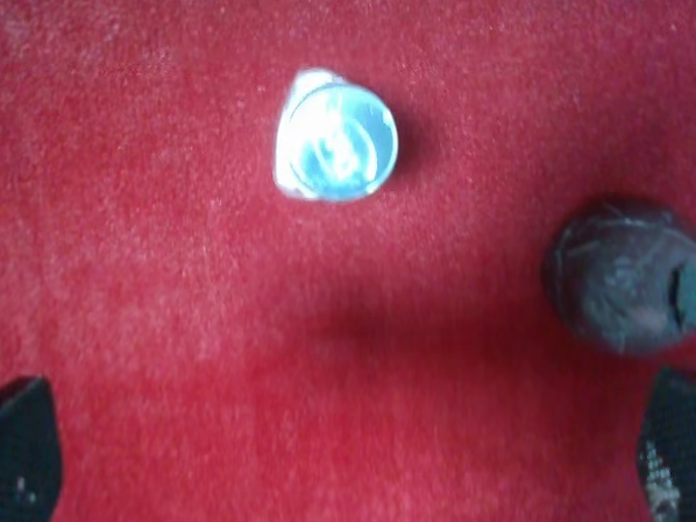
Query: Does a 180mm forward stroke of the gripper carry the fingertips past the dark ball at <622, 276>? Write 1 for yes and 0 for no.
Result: 1
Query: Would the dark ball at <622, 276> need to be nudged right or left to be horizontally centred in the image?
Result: Left.
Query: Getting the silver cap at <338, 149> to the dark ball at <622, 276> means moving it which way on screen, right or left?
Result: Right.
